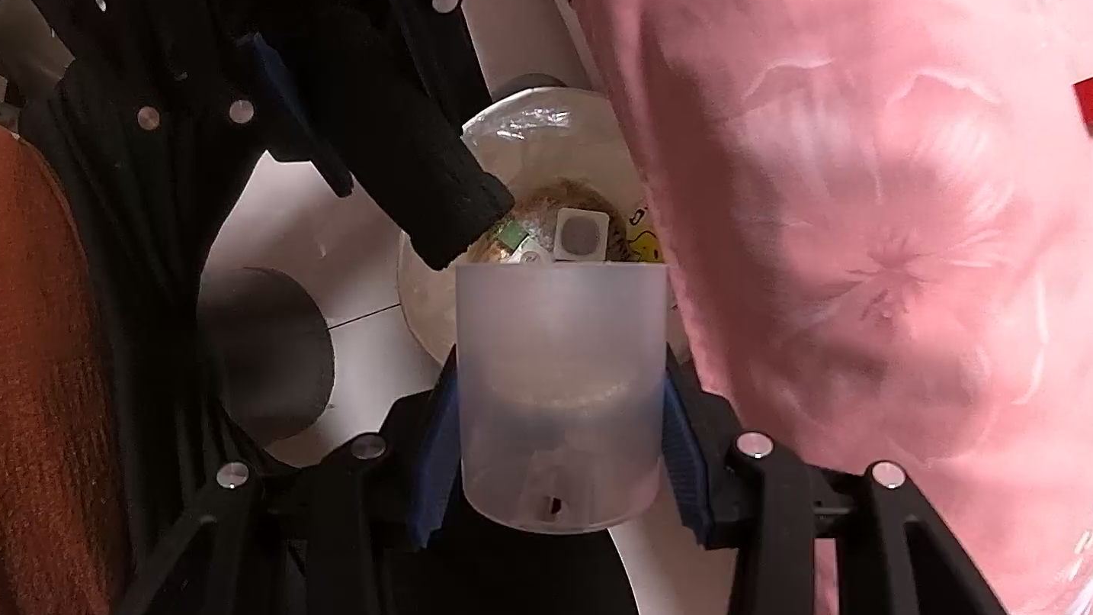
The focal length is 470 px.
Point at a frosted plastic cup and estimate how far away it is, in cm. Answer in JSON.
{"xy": [562, 349], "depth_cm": 8.3}
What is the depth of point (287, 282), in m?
0.59
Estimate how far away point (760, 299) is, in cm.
17.2
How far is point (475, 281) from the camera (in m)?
0.09
